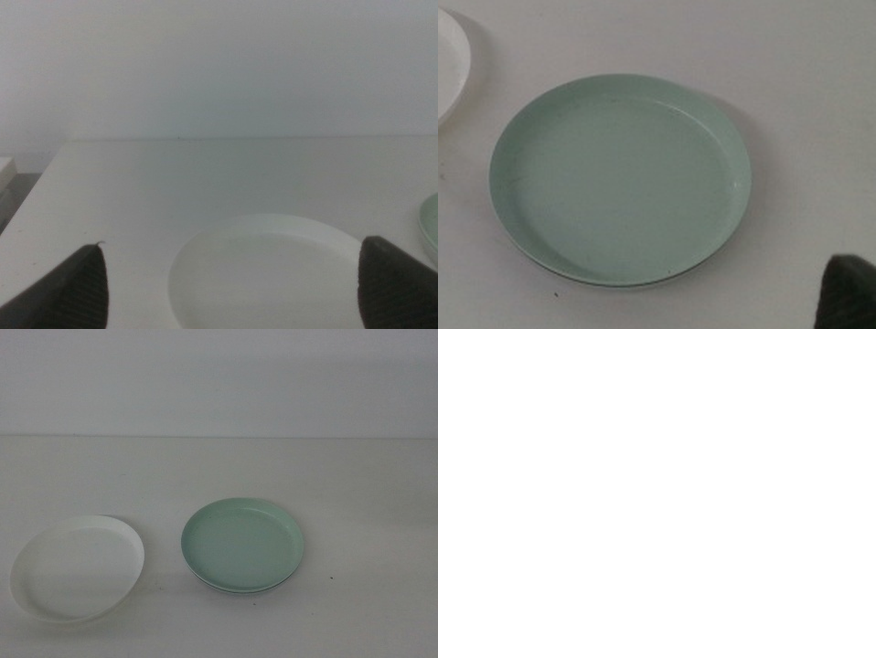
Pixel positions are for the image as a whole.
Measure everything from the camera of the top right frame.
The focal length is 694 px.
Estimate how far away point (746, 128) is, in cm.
53.7
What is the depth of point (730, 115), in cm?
54.5
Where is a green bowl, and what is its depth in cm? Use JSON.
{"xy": [613, 180], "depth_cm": 51.5}
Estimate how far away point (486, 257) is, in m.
0.485
